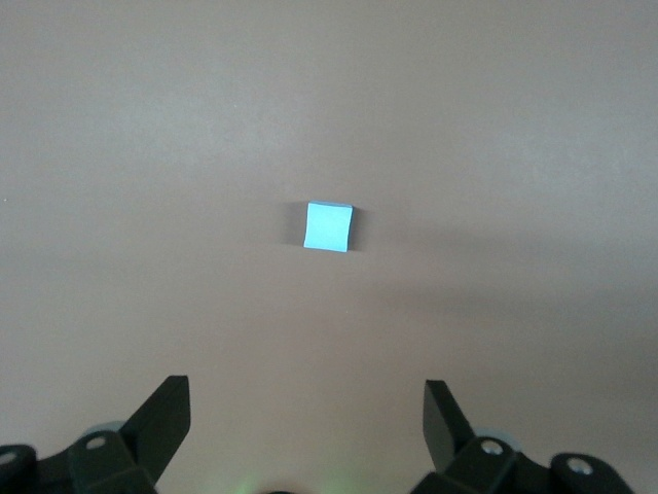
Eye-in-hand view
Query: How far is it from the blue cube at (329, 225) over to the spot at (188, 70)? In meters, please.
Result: 0.301
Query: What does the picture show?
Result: A small light blue block sits on a plain greyish surface, with two black gripper fingers at the bottom of the view.
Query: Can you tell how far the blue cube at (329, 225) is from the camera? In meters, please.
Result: 0.547
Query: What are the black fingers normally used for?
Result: Gripping and picking up objects
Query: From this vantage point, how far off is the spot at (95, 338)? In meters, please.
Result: 0.648
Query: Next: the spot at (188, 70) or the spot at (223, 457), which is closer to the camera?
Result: spot at (188, 70)
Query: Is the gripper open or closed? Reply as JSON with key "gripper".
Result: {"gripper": "open"}
